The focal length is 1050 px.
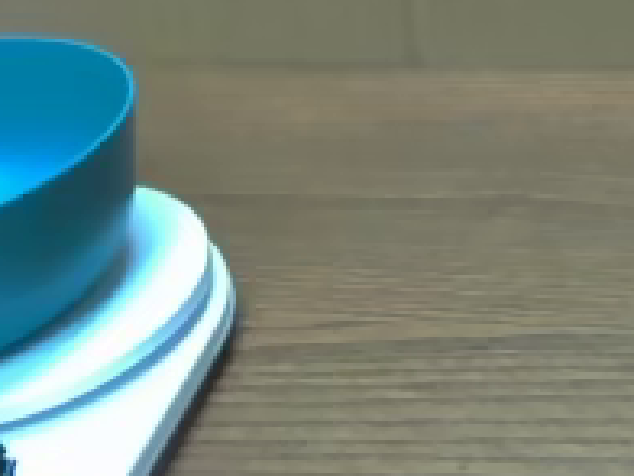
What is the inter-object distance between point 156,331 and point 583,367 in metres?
0.153

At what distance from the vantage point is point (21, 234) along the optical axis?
35.3 cm

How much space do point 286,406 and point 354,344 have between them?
0.127 ft

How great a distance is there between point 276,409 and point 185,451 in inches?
1.33

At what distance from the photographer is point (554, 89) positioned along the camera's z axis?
0.593m

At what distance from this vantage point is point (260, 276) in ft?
1.558

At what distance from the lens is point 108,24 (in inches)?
27.61

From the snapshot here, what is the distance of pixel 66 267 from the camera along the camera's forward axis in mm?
378

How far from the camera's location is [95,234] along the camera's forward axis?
1.257 ft

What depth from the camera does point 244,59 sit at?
682 millimetres

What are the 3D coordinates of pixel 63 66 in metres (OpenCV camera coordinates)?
(-0.102, -0.071, 0.453)

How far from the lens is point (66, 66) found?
0.452m

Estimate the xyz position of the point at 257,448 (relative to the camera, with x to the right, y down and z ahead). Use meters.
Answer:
(-0.018, 0.071, 0.384)

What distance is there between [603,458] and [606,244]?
0.129 metres

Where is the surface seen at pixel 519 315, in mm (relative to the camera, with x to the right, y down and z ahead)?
(81, 31, 421)

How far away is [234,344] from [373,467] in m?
0.094

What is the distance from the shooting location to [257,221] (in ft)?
1.694
